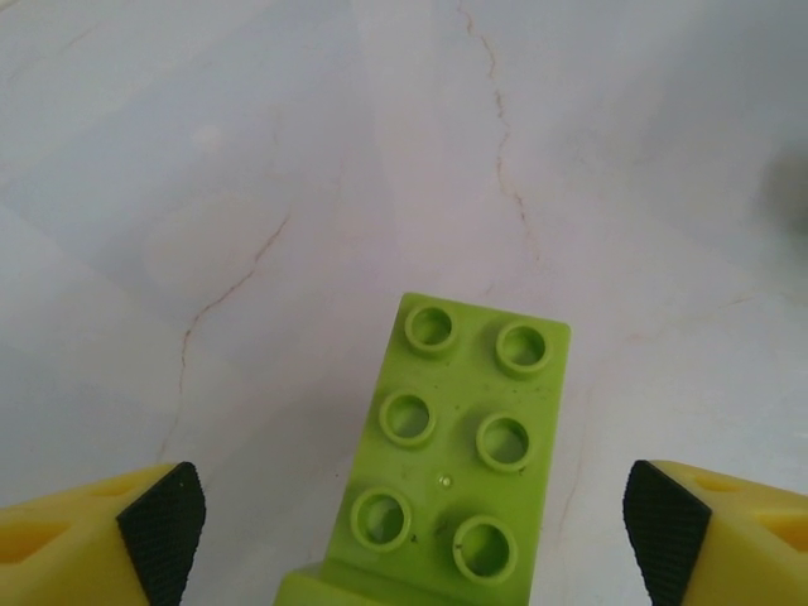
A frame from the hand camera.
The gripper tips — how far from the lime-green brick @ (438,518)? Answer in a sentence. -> The Euclidean distance from the gripper fingertips to the lime-green brick @ (438,518) is 1.6 cm.
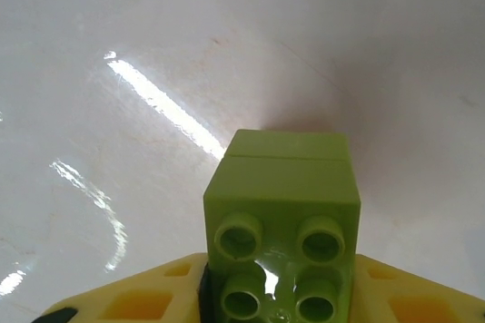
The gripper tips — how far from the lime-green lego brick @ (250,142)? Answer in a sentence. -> The Euclidean distance from the gripper fingertips to the lime-green lego brick @ (250,142) is 3.5 cm.
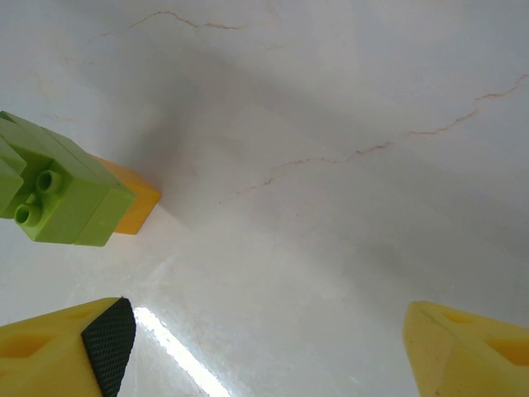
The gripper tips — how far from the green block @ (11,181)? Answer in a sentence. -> The Euclidean distance from the gripper fingertips to the green block @ (11,181) is 10.3 cm.
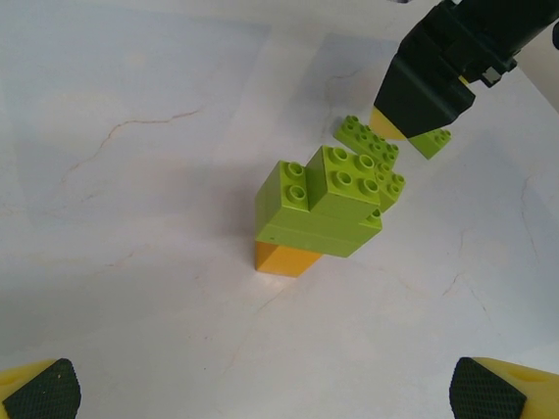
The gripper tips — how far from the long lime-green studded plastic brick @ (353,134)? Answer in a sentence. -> The Euclidean distance from the gripper fingertips to the long lime-green studded plastic brick @ (353,134) is 31.2 cm.
